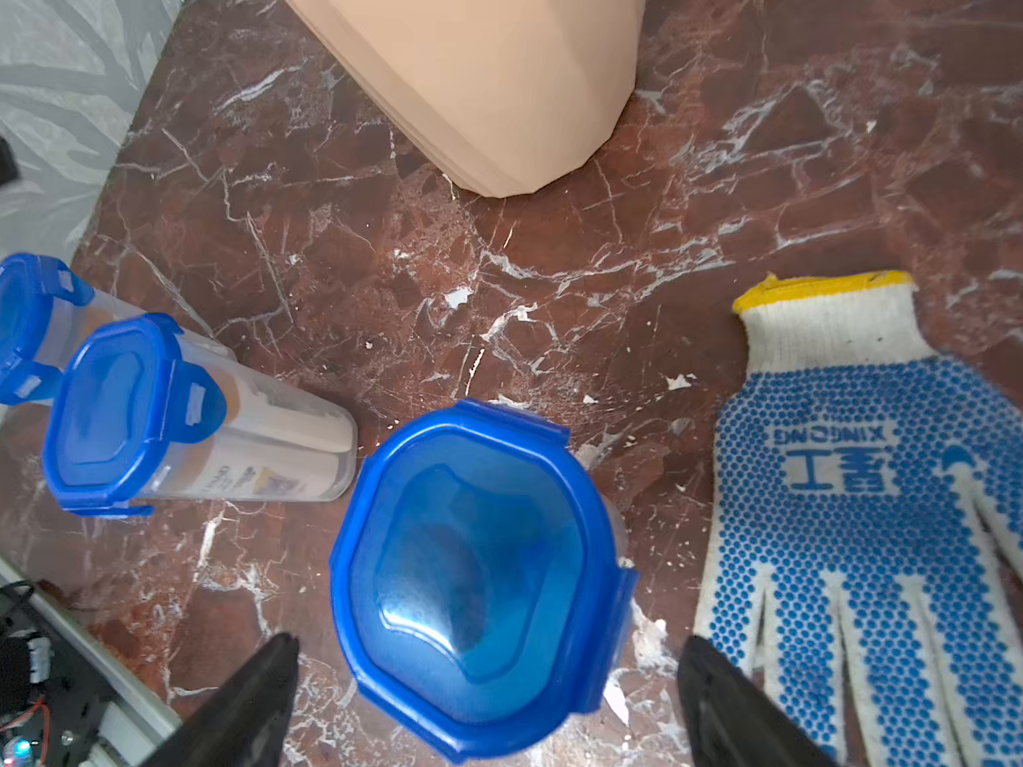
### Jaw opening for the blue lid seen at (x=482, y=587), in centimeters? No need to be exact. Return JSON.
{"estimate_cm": 8}

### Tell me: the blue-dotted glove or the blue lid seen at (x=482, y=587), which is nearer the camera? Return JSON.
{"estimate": "blue lid"}

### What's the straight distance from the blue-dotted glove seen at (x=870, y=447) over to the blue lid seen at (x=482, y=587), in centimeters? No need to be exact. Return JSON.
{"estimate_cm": 21}

